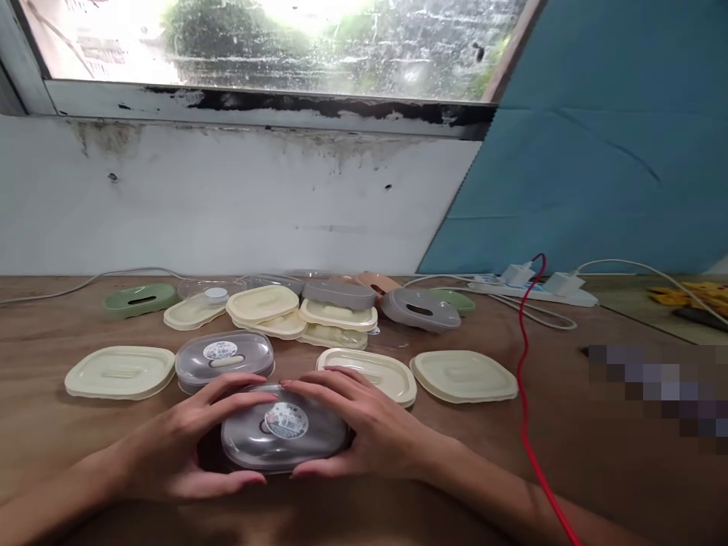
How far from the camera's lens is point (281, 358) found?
1.160ft

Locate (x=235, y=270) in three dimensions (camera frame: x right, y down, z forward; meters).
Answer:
(-0.331, -0.008, 0.571)

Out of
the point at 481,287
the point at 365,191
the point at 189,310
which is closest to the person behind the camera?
the point at 189,310

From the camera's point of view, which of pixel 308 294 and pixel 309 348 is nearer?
pixel 309 348

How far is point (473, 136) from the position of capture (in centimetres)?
60.3

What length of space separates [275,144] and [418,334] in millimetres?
539

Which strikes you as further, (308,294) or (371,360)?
(308,294)

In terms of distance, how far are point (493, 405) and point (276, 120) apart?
0.71m

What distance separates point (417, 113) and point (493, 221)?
1.239 feet

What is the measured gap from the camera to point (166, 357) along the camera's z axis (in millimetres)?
282

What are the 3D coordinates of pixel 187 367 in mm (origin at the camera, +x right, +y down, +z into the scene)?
(-224, 168, 261)

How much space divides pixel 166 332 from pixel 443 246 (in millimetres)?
699

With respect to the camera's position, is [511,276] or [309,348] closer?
[309,348]

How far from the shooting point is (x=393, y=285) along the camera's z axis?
0.60 metres

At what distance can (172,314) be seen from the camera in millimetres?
367

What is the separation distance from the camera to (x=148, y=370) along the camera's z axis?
264 millimetres

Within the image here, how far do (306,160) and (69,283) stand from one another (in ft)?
2.18

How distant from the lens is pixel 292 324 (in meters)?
0.40

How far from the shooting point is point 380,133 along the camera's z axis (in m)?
0.53

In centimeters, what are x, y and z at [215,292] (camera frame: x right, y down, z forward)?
(-29.8, 5.6, 43.1)

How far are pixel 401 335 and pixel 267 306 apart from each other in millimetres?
251

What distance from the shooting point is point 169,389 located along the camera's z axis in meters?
0.26

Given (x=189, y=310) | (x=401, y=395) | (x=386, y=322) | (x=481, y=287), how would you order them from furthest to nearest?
1. (x=481, y=287)
2. (x=386, y=322)
3. (x=189, y=310)
4. (x=401, y=395)
